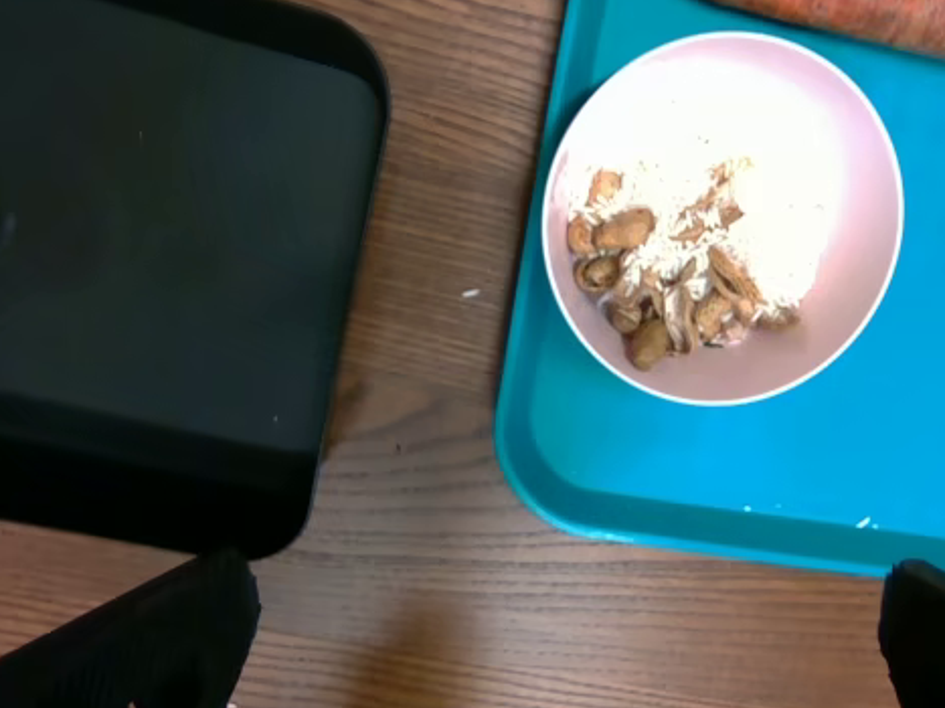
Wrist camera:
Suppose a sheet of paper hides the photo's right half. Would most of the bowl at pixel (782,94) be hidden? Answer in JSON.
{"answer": "yes"}
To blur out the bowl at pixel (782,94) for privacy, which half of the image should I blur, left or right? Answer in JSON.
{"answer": "right"}
